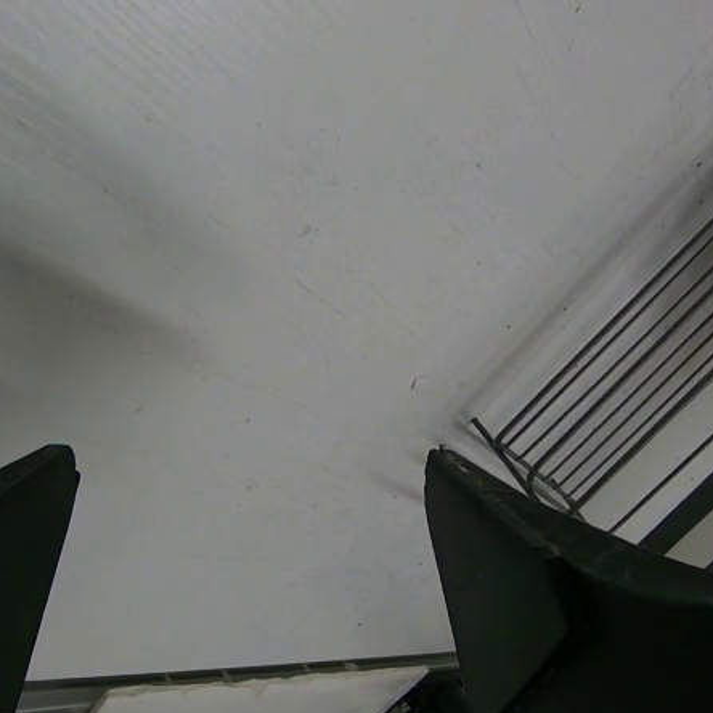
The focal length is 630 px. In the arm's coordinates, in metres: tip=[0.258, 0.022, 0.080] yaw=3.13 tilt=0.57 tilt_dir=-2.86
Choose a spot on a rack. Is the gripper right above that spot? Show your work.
Rack: pixel (667, 370)
Going straight down, the gripper lands at: (130, 312)
Gap right in the image ≈ 0.393 m
Gap up in the image ≈ -0.187 m
Image right, in the arm's axes = (cos(yaw), sin(yaw)) = (cos(3.13), sin(3.13)) = (-1.000, 0.012)
Image up, in the arm's axes = (-sin(yaw), cos(yaw)) = (-0.012, -1.000)
Move = gap right · image right + gap up · image up = 0.393 · (-1.000, 0.012) + (-0.187) · (-0.012, -1.000) = (-0.391, 0.192) m
New position = tip + move = (0.258, 0.022) + (-0.391, 0.192) = (-0.133, 0.214) m
Length of the move = √((-0.391)² + 0.192²) = 0.436 m
Lined up (within 0.02 m)? 0.436 ≥ 0.02, so no
